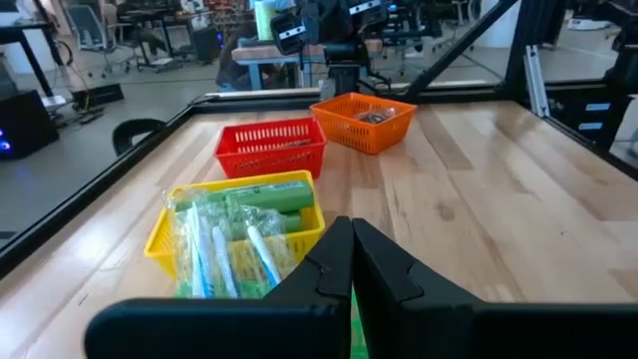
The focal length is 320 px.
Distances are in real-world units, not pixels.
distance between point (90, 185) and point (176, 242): 34 cm
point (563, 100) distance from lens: 73 cm
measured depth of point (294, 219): 32 cm
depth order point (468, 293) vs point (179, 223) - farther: point (179, 223)
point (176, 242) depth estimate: 24 cm
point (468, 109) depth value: 70 cm
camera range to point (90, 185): 48 cm
